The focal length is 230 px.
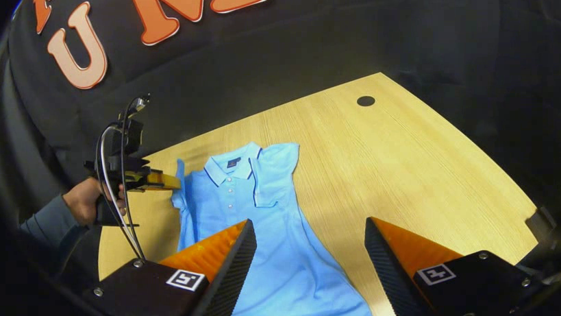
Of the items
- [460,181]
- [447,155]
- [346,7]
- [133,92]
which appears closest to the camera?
[460,181]

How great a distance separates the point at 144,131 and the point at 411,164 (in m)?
0.785

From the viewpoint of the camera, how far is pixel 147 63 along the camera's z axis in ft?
1.517

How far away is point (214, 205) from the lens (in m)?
0.479

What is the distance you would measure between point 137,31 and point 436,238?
81.0 cm

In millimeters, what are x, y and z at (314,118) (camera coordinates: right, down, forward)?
(93, -124, 593)

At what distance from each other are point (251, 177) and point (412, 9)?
0.691m

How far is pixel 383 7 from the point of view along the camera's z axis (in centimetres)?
40.7

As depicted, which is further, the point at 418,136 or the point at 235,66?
the point at 235,66

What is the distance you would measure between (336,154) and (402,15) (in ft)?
1.625

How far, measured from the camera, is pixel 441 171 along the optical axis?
34.9 centimetres

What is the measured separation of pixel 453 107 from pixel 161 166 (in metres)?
1.091

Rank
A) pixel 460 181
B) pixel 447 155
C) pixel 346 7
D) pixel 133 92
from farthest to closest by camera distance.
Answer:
pixel 133 92
pixel 346 7
pixel 447 155
pixel 460 181

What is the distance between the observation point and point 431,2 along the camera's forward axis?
0.366m

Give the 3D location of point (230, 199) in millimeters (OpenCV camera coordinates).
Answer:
(-113, 108, 479)

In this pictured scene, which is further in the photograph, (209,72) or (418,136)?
(209,72)

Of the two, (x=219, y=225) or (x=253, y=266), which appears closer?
(x=253, y=266)

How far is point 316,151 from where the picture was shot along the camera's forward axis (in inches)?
19.88

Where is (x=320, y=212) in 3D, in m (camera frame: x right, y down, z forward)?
(0.071, 0.116, 0.394)

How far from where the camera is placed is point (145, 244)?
0.454m

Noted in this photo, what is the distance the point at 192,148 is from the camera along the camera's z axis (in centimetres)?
67.9

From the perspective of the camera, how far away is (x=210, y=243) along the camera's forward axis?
122 millimetres

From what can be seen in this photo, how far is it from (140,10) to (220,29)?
23.4 cm
